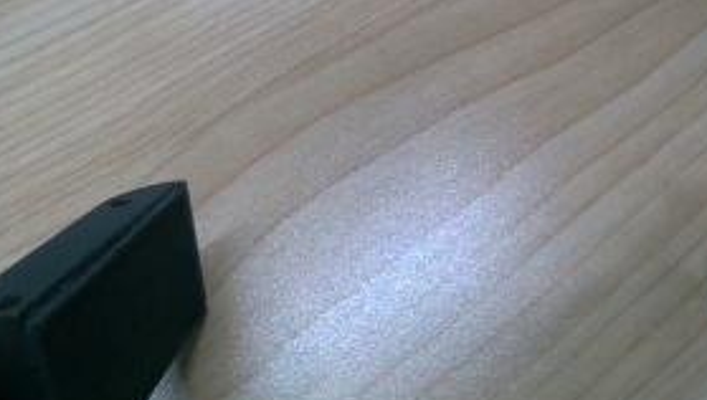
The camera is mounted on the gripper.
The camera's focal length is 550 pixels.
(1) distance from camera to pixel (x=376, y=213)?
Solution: roughly 0.103 m
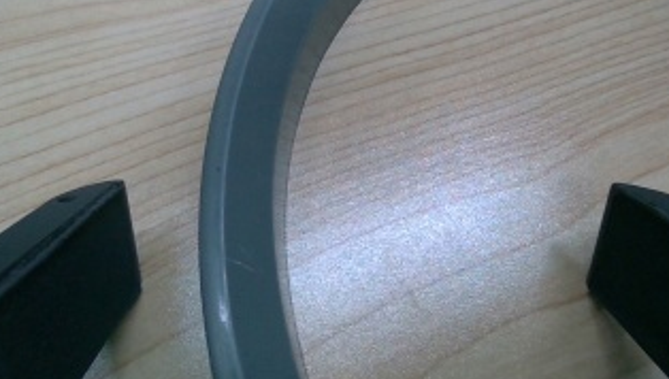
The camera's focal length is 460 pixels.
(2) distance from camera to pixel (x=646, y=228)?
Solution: roughly 0.072 m
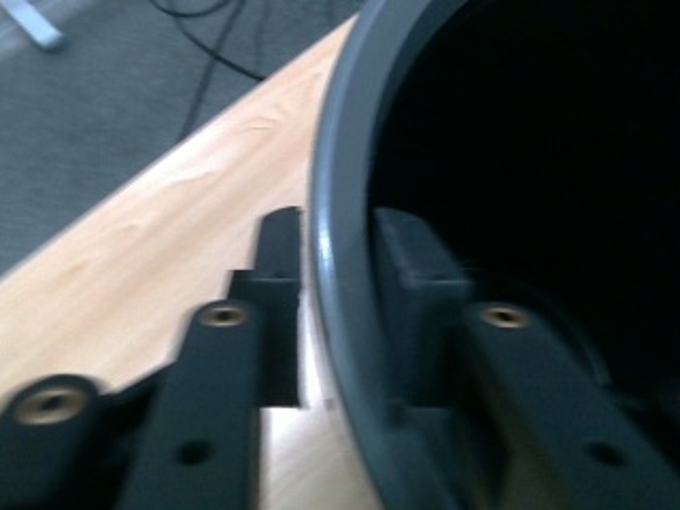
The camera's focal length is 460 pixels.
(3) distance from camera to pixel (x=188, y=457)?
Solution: roughly 0.050 m
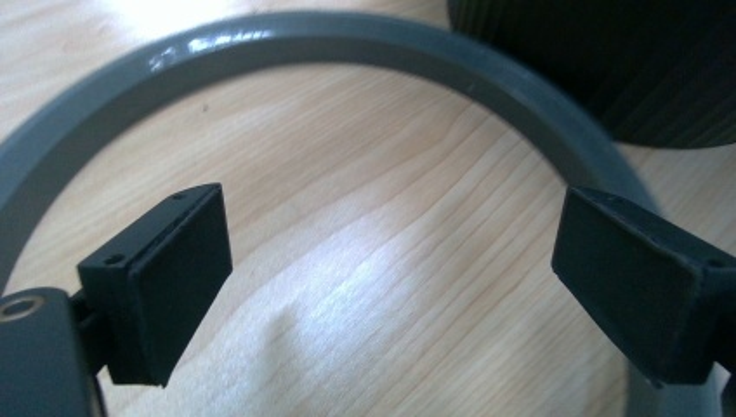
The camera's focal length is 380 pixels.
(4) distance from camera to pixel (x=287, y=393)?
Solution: roughly 0.122 m
